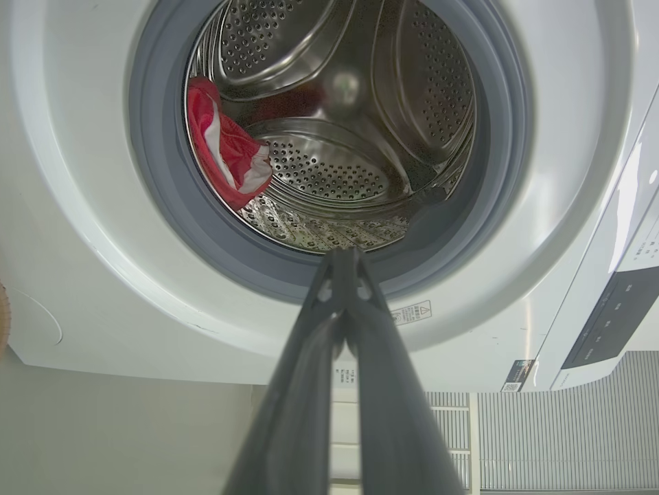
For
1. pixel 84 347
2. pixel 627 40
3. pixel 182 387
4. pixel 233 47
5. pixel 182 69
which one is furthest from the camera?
pixel 182 387

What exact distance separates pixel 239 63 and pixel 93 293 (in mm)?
454

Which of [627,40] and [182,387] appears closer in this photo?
[627,40]

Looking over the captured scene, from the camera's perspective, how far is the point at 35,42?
0.258 meters

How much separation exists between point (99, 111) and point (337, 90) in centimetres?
42.1

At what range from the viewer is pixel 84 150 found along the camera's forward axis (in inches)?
12.33

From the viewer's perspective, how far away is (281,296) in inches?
15.42

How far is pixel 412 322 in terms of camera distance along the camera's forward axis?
0.398m

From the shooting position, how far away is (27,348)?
47.3 cm

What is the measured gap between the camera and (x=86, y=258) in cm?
36.1

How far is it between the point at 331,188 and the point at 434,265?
1.386ft

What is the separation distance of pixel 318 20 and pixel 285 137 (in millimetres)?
214

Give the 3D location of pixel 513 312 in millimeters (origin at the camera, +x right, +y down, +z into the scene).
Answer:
(197, 70, 352)

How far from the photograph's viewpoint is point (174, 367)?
457 millimetres

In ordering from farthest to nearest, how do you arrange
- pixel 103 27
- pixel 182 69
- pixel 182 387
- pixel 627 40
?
pixel 182 387
pixel 182 69
pixel 103 27
pixel 627 40

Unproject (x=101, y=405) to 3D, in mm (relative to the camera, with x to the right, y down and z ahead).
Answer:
(-455, 316, 697)

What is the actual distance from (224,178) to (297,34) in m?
0.329

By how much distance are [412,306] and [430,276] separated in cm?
4.9

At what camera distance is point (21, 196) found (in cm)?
32.5

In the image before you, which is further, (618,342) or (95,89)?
(618,342)

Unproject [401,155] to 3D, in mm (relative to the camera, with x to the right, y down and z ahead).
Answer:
(144, -187, 673)

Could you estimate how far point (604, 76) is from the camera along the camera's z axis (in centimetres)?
23.2

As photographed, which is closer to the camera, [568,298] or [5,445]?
[568,298]
